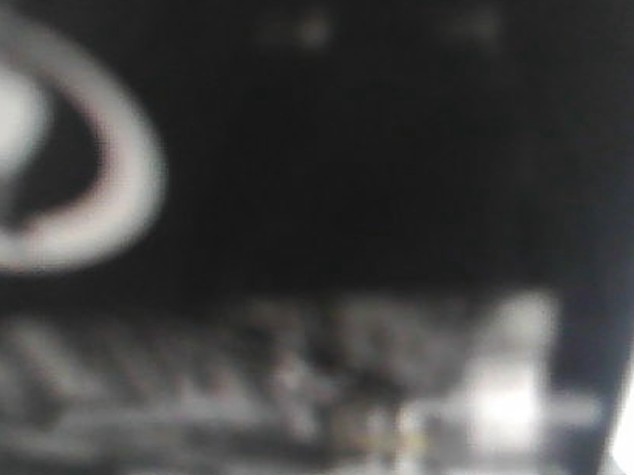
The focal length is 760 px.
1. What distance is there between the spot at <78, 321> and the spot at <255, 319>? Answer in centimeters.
Estimated: 1.0 cm.
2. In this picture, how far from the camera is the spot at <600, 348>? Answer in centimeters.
It's roughly 4.6 cm from the lens.
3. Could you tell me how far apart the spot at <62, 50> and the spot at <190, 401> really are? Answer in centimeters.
I'd say 2.3 cm.
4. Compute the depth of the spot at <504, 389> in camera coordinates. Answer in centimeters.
Around 4.8 cm.
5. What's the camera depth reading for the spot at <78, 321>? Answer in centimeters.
It's 4.5 cm away.
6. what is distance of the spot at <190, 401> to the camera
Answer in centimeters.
Maybe 4.9 cm.
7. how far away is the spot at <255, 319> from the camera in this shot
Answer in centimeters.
About 4.5 cm.
